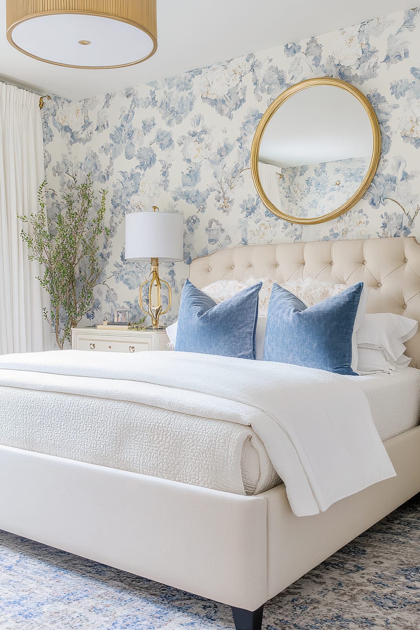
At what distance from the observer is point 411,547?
2239mm

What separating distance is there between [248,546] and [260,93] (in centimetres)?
298

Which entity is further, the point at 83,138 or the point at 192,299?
the point at 83,138

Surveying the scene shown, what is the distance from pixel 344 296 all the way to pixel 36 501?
4.92ft

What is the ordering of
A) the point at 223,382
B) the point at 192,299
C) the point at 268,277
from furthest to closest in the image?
the point at 268,277
the point at 192,299
the point at 223,382

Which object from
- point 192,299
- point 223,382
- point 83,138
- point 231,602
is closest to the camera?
point 231,602

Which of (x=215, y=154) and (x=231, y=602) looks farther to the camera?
(x=215, y=154)

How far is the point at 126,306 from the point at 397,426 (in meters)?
2.46

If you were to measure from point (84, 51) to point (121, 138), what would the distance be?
1960 mm

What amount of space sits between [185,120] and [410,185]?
1672 mm

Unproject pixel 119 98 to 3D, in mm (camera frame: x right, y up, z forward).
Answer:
(-680, 1624, 4472)

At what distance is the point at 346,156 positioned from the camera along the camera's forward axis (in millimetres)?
3399

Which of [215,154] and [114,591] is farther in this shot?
[215,154]

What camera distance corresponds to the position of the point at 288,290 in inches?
125

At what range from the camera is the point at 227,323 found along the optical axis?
2.79 m

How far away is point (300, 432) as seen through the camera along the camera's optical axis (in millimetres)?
1730

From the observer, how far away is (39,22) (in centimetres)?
227

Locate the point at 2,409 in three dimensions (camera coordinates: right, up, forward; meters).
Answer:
(-0.76, -0.35, 2.18)

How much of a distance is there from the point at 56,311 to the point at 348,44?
8.86ft

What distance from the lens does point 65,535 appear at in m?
1.93

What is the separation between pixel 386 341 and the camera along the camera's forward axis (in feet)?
9.08

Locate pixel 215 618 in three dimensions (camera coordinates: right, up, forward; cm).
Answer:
(2, -87, 169)

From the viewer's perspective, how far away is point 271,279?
3549 millimetres
